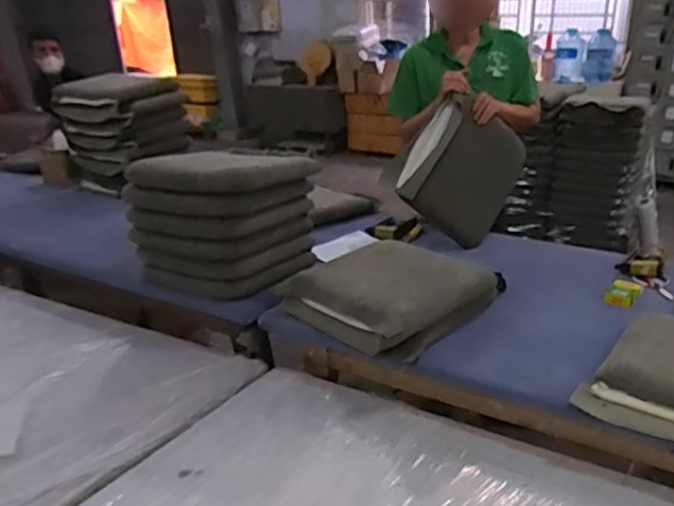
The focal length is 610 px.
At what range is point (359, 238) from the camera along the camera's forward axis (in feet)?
7.372

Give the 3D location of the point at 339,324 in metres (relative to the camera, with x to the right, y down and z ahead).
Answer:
(0.010, 0.189, 1.572)

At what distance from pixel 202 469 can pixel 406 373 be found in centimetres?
51.8

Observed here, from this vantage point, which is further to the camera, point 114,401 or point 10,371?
point 10,371

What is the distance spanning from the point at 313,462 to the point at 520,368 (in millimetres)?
511

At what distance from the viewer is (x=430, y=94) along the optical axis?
7.237 ft

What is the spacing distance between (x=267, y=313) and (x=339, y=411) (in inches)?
15.99

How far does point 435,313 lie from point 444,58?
43.66 inches

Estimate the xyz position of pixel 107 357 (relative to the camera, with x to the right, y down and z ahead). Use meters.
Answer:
(-0.673, 0.315, 1.858)

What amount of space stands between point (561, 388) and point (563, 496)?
0.780ft

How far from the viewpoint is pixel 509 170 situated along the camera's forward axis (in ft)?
6.943

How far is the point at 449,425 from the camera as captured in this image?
137.5 cm

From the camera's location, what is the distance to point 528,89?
7.393ft

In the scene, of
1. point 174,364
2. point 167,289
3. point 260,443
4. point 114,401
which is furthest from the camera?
point 167,289

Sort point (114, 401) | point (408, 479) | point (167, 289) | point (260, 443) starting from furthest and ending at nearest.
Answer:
point (167, 289) > point (114, 401) > point (260, 443) > point (408, 479)

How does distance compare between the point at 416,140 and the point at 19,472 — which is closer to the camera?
the point at 19,472

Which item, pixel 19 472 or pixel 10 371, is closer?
pixel 19 472

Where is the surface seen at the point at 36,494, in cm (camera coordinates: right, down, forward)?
(-62.3, 50.6, 128.8)

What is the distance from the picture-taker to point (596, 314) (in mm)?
1763

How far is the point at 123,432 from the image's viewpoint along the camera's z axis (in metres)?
1.464

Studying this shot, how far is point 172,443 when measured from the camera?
143.7cm

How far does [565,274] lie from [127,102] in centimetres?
192.6

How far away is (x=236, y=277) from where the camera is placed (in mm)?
1921
